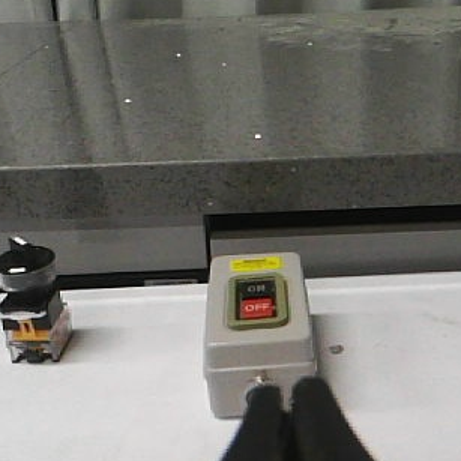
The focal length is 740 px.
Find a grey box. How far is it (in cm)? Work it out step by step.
Location: (256, 349)
Endpoints: (204, 339), (313, 327)
Span in the image = √((313 - 204)² + (339 - 327)²) = 110 px
Physical span ≈ 5.7 cm
Depth = focal length · physical span / span in the image = 740 · 5.7 / 110 = 38.3 cm
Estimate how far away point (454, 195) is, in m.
0.50
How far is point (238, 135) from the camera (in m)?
0.54
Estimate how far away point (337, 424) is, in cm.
9.7
